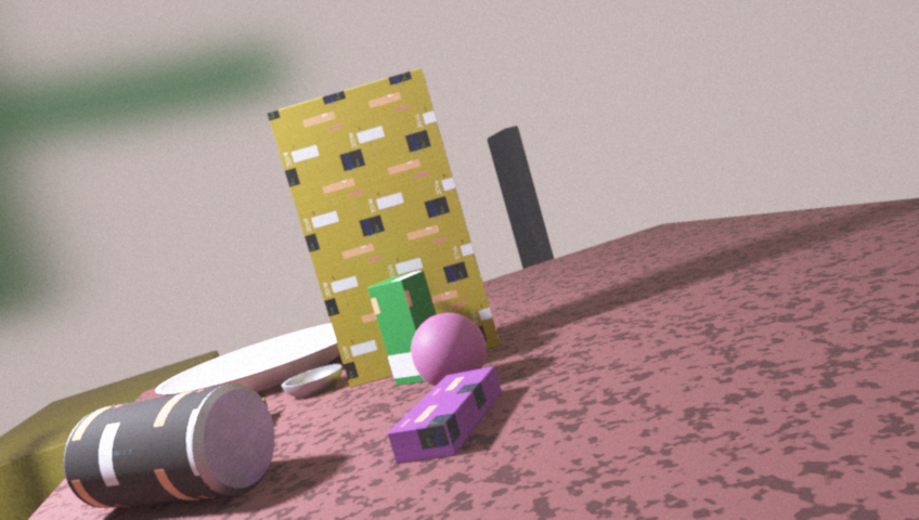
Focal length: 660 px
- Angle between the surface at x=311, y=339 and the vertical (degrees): 60
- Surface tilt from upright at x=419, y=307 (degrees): 0
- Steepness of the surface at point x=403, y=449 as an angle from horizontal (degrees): 90
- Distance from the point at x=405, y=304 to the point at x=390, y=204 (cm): 10.0
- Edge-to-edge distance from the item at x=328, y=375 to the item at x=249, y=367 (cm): 2.6
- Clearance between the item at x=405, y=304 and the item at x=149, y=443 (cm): 14.2
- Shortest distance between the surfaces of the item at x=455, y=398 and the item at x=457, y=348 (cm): 0.8
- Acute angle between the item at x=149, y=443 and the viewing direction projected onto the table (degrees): 66
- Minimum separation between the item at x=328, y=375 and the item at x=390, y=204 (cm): 0.9
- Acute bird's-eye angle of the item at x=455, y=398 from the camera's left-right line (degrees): 71
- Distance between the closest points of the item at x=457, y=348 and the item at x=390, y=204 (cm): 6.6
